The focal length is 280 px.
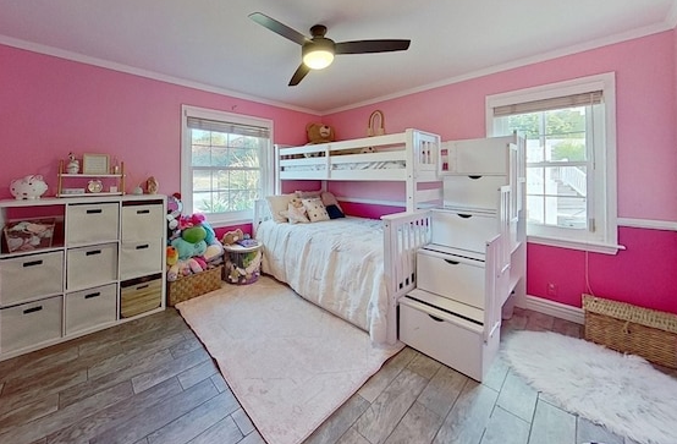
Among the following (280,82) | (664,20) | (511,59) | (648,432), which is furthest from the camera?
(280,82)

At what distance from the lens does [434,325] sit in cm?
199

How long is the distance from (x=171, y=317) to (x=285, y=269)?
1.18 metres

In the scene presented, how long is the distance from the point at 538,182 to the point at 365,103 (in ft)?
7.88

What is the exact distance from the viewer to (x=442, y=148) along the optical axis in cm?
275

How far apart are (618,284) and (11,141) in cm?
516

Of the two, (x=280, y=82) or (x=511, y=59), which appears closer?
(x=511, y=59)

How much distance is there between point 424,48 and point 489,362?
2526mm

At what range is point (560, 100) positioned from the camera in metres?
2.52

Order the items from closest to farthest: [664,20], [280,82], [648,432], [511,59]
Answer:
1. [648,432]
2. [664,20]
3. [511,59]
4. [280,82]

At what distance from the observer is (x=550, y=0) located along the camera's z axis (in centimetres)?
180

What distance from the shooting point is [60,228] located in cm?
239

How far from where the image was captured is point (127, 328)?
2.39 meters

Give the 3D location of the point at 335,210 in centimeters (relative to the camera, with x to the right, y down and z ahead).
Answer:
(-6, -17, 408)

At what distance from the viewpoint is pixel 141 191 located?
9.14 feet

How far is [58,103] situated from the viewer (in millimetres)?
2391

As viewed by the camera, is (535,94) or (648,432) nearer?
(648,432)

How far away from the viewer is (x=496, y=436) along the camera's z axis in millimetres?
1460

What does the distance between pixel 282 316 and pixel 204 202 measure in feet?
6.09

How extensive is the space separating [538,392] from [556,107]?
2.33m

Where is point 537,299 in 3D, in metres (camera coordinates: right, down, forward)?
(1.90, 0.73, 2.77)

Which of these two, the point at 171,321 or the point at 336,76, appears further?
the point at 336,76

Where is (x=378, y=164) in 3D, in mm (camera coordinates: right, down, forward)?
(391, -583, 2803)
